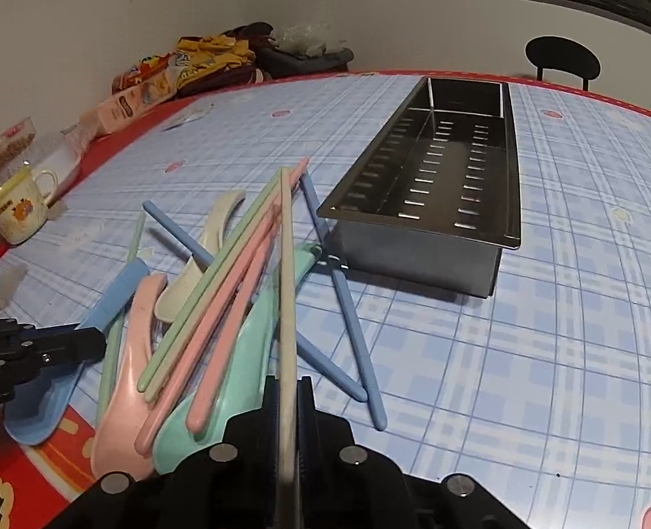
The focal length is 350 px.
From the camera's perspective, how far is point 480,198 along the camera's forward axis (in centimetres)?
22.5

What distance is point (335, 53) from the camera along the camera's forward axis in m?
1.019

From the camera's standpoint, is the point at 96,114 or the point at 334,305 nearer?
the point at 334,305

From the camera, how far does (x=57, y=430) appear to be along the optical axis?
142 millimetres

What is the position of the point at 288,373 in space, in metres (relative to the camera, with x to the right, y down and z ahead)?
(-0.012, 0.037, 0.115)

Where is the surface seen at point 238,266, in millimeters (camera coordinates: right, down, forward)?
(-45, 1, 181)

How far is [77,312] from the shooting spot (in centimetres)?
21.8

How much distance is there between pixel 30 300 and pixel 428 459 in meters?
0.354

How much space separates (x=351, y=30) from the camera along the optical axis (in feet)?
3.638

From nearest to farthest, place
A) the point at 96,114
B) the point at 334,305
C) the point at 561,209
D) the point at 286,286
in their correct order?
the point at 286,286
the point at 334,305
the point at 561,209
the point at 96,114

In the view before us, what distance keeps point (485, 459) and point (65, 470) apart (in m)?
0.202

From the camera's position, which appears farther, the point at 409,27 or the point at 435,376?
the point at 409,27

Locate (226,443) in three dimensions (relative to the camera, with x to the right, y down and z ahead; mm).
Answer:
(-25, 47, 81)

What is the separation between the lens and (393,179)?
0.251m

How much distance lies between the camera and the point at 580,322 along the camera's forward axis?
5.53 inches

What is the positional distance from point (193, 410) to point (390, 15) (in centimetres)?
135.0

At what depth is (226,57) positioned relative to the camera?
89.6 centimetres

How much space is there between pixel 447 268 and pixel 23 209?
0.507m

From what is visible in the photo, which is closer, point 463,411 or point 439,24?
point 463,411

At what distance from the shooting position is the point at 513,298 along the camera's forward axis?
160 millimetres

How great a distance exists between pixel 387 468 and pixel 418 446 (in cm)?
5.5

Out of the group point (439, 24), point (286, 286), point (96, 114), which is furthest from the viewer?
point (439, 24)
